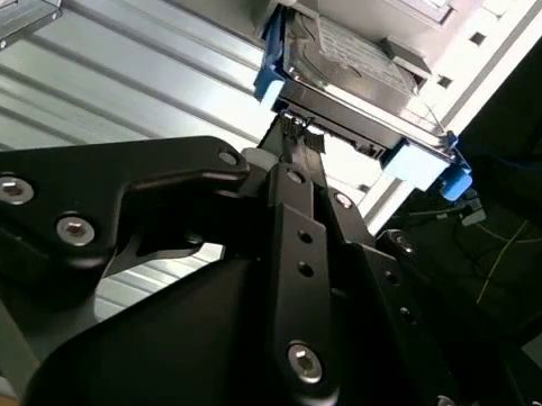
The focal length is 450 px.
estimated depth of the point at (350, 163): 40.5 centimeters
estimated depth of the point at (84, 99): 37.6 centimeters
estimated depth of the point at (534, 263): 149.0 centimeters
estimated depth of the point at (223, 90): 36.7 centimeters
estimated depth of the point at (197, 25): 33.6 centimeters
estimated depth of the point at (334, 342): 7.3 centimeters
